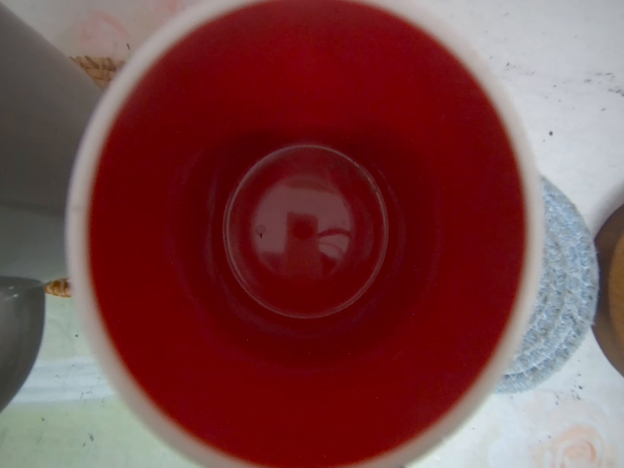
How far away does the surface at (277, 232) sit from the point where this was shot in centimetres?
12.2 cm
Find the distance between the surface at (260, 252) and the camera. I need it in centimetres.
12.1 cm
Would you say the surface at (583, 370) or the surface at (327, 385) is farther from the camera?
the surface at (583, 370)
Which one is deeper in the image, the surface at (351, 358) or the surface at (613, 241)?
the surface at (613, 241)
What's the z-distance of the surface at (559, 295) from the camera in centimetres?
13.4 cm
